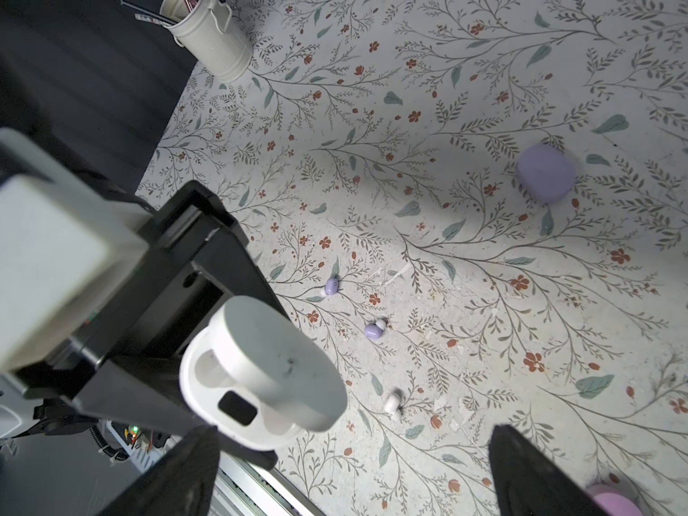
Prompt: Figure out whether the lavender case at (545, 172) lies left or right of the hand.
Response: right

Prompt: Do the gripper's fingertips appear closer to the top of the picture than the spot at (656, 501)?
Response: yes

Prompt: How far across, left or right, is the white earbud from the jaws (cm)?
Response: right: 4 cm

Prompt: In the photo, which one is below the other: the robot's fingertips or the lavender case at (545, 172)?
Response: the robot's fingertips

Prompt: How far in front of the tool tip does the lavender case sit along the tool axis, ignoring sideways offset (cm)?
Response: 26 cm

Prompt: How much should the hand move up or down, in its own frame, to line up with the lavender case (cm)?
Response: up: 3 cm

